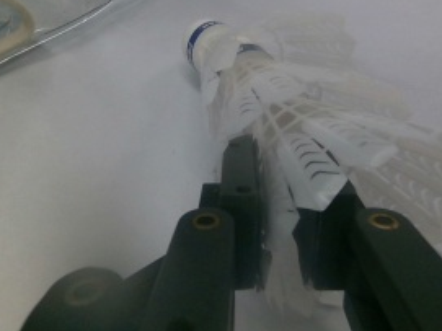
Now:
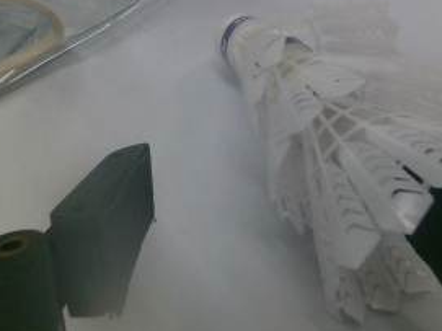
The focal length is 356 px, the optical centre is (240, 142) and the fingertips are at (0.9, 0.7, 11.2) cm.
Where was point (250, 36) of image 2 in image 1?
[214, 41]
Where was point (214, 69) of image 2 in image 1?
[181, 71]
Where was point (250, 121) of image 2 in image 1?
[203, 123]
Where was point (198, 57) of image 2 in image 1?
[167, 59]
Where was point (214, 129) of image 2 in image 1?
[175, 132]
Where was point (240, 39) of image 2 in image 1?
[205, 44]
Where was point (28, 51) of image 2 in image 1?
out of view
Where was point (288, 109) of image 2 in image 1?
[233, 112]
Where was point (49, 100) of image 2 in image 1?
[16, 95]
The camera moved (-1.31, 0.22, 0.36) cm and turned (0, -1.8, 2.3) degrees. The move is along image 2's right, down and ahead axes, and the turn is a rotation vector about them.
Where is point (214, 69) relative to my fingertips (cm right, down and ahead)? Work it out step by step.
In image 1: (181, 71)
Lens distortion: small
Corrected for the turn = (181, 71) rotated by (0, 1.8, -2.3) degrees = (190, 74)
Disparity in x = 190 - 214 = -24 px
Pixels from centre = 190 - 240 = -50 px
Depth = (focal length * move right - pixels from centre * move ahead) / disparity = (356 * (-1.31) - (-50) * 0.36) / (-24) = (-466.36 - (-18)) / (-24) = -448.36 / (-24) = 18.7 cm
Right of the camera = (x - centre x) * depth / focal length = (214 - 240) * 18.7 / 356 = -1.4 cm
Down from the camera = (y - centre y) * depth / focal length = (69 - 142) * 18.7 / 356 = -3.8 cm
Offset = (right, down, depth) - fingertips = (-1.4, -3.8, 18.7) - (0.9, 0.7, 11.2) = (-2.3, -4.5, 7.5) cm
Between the fingers? no
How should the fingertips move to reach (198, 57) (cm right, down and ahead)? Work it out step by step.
In image 1: (167, 59)
Lens distortion: small
Corrected for the turn = (167, 59) rotated by (0, 1.8, -2.3) degrees = (175, 62)
Disparity in x = 175 - 198 = -23 px
Pixels from centre = 175 - 240 = -65 px
Depth = (focal length * move right - pixels from centre * move ahead) / disparity = (356 * (-1.31) - (-65) * 0.36) / (-23) = (-466.36 - (-23.4)) / (-23) = -442.96 / (-23) = 19.3 cm
Right of the camera = (x - centre x) * depth / focal length = (198 - 240) * 19.3 / 356 = -2.3 cm
Down from the camera = (y - centre y) * depth / focal length = (57 - 142) * 19.3 / 356 = -4.6 cm
Offset = (right, down, depth) - fingertips = (-2.3, -4.6, 19.3) - (0.9, 0.7, 11.2) = (-3.2, -5.3, 8.1) cm
Between the fingers? no
